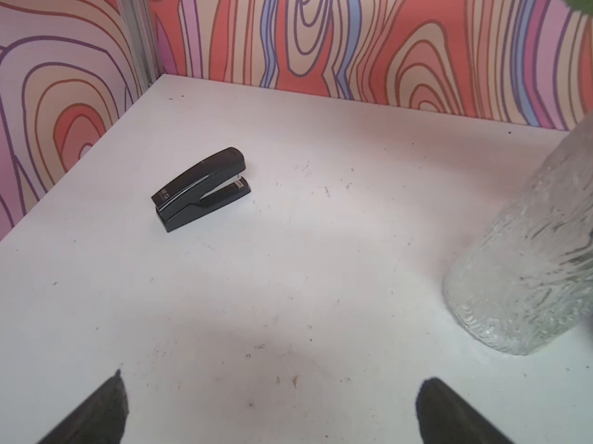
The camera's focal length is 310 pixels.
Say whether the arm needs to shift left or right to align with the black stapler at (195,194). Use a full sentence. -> To line up with the black stapler at (195,194), the gripper must shift left.
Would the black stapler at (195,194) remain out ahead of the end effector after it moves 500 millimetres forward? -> No
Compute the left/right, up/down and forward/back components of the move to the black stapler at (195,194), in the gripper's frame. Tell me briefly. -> Shift 74 millimetres left, 30 millimetres down and 223 millimetres forward.
